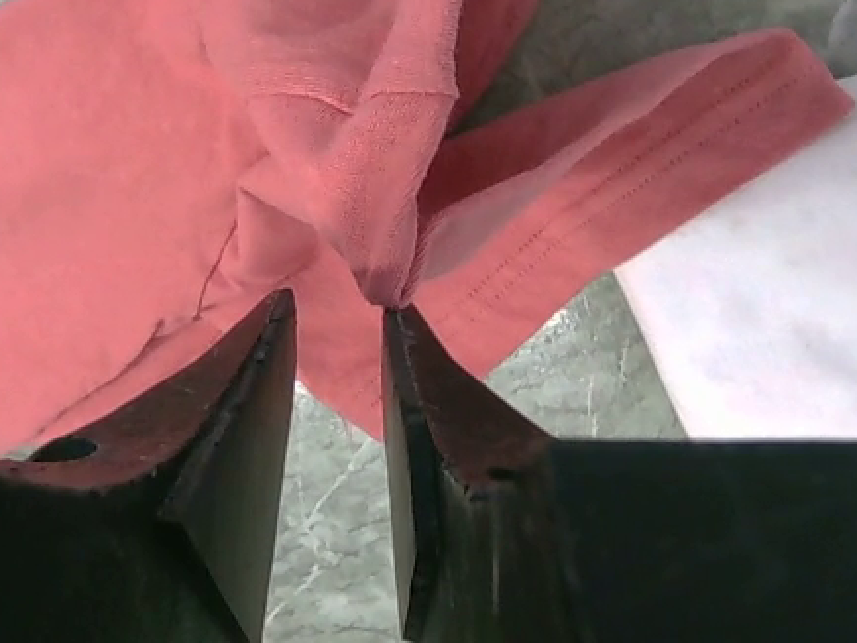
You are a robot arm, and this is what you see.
* **the cloth @ column 0, row 217 fingertip range:** 8.5 inches
